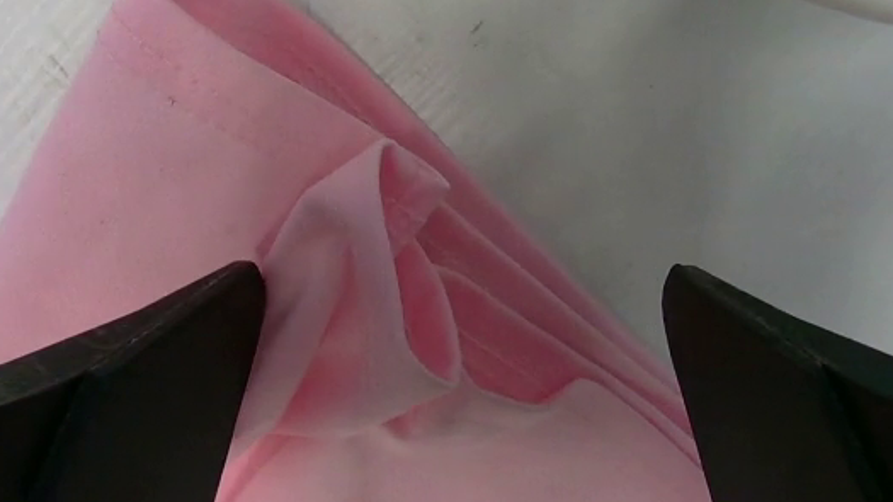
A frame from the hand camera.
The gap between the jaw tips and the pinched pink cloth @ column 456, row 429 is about 4.4 centimeters.
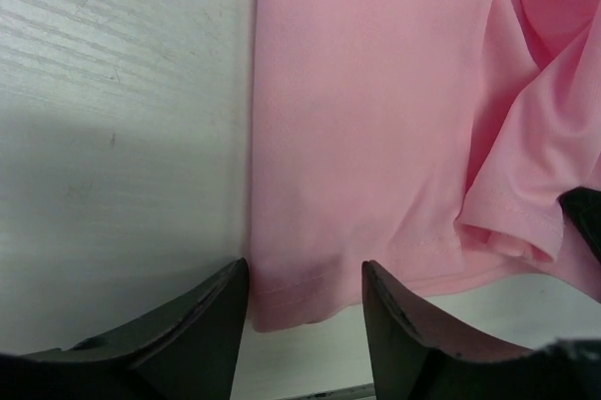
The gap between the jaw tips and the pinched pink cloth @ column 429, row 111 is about 9.3 centimeters.
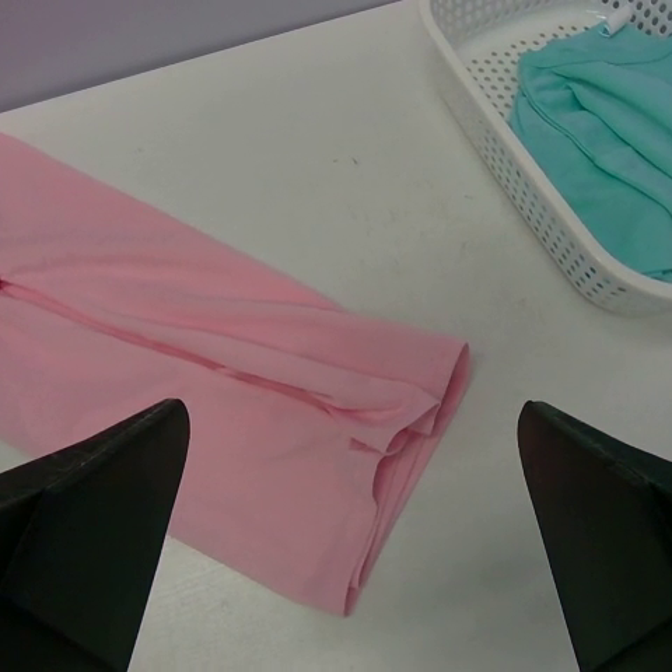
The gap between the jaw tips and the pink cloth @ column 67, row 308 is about 37.6 centimeters.
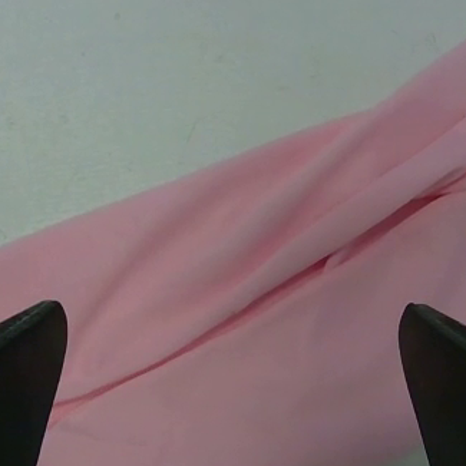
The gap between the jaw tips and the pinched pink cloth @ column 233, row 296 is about 20.1 centimeters.
